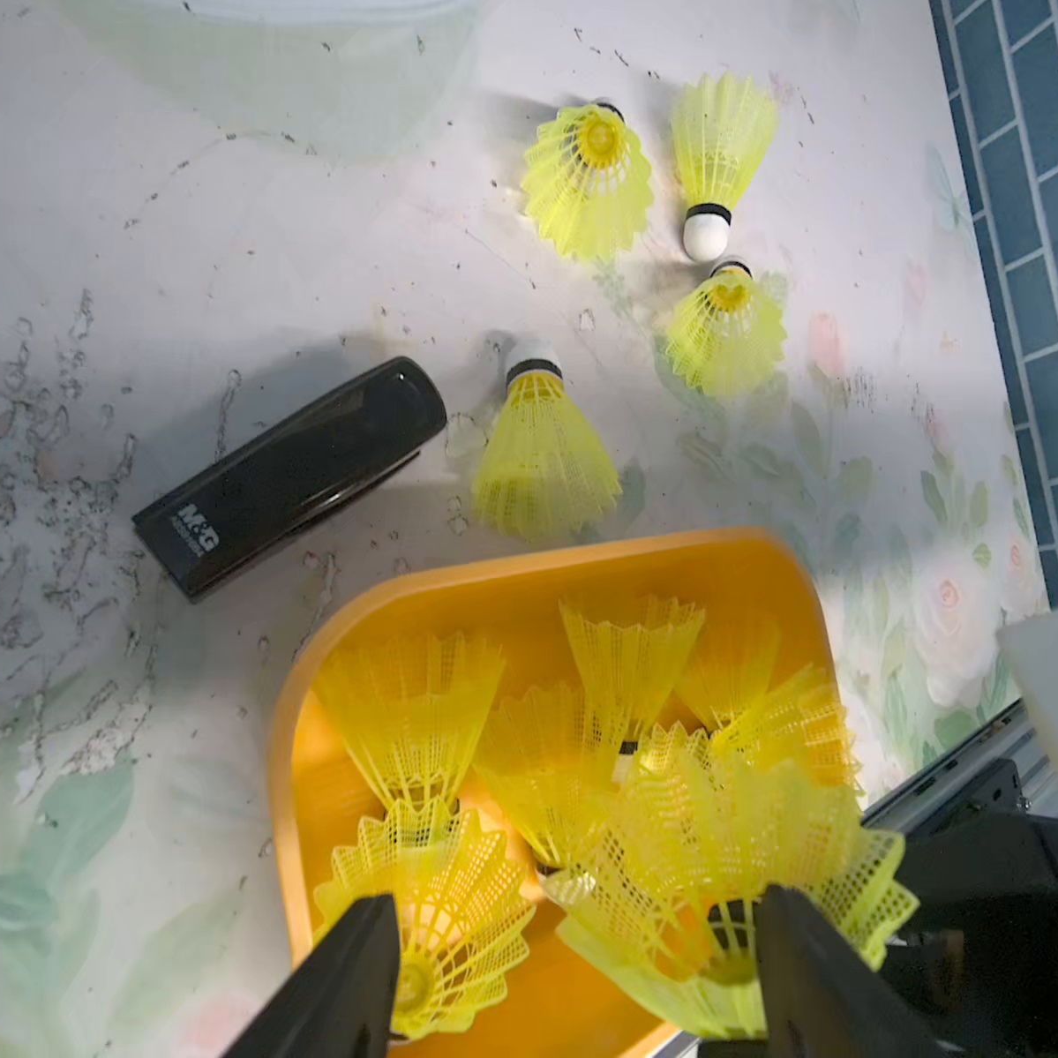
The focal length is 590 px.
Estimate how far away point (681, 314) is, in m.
0.343
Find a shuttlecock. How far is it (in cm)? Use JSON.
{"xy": [728, 115], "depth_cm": 32.8}
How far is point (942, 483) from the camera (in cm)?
51.1
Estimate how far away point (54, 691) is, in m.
0.180
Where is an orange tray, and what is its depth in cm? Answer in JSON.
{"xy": [563, 1011], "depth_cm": 21.6}
